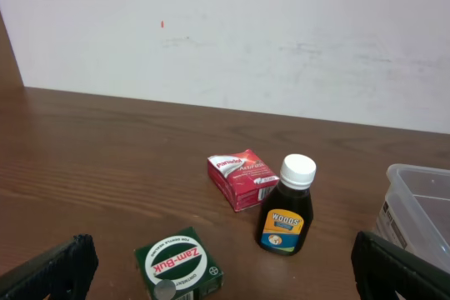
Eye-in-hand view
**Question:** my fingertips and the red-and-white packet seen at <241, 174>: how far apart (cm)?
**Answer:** Estimated at 25.8cm.

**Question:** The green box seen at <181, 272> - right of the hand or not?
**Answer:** No.

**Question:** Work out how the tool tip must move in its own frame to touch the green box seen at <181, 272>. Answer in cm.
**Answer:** It's 3.2cm to the left, 12.8cm down and 9.5cm forward in the gripper's frame.

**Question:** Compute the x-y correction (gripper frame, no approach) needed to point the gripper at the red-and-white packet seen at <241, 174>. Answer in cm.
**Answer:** Move 3.0cm to the right and 11.0cm down.

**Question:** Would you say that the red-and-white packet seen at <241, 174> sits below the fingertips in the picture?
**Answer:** No.

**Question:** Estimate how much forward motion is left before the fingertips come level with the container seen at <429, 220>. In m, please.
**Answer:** Something like 0.091m.

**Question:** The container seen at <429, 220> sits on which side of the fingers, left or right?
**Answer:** I'd say right.

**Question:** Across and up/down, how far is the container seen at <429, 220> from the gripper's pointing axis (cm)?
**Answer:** The in-plane displacement from the gripper axis to the container seen at <429, 220> amounts to 16.3cm to the right and 6.7cm down.

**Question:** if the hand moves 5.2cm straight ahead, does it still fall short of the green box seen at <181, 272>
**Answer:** Yes.

